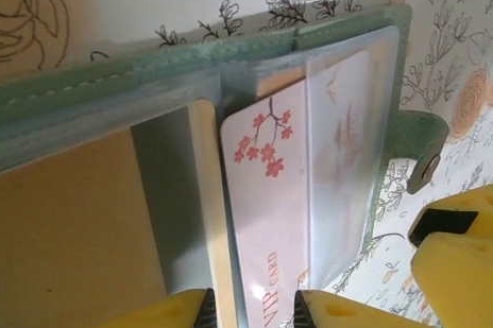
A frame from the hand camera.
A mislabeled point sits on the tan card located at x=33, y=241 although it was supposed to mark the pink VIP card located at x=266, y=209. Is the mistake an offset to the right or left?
left
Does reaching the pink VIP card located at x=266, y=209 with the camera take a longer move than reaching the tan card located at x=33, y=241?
yes
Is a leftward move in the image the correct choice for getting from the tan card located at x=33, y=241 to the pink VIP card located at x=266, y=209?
no
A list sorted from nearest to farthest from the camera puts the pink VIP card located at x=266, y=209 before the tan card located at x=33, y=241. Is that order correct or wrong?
wrong
